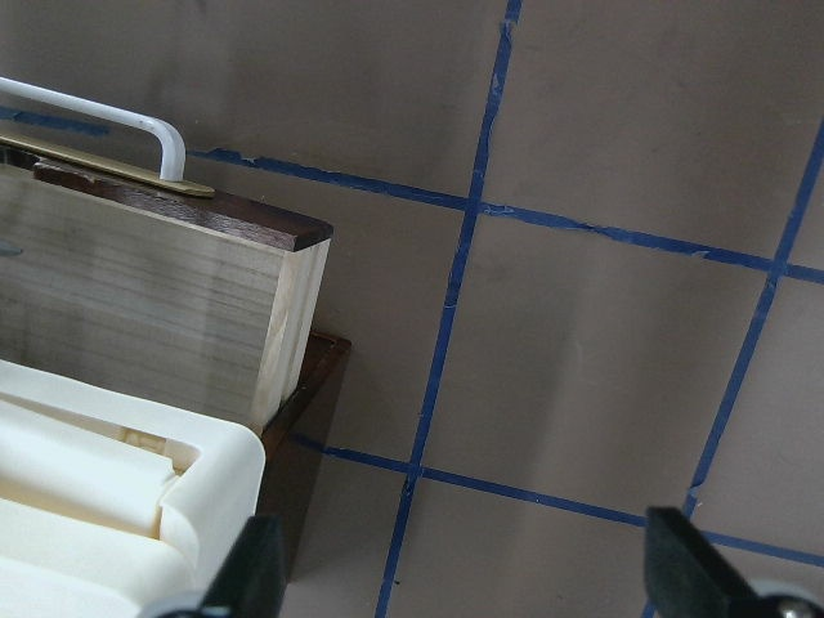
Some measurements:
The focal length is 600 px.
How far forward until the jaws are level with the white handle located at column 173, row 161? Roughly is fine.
Approx. 7 inches
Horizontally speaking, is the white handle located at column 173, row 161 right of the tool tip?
No
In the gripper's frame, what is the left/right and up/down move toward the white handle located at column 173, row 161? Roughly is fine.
Left by 6 inches, up by 5 inches
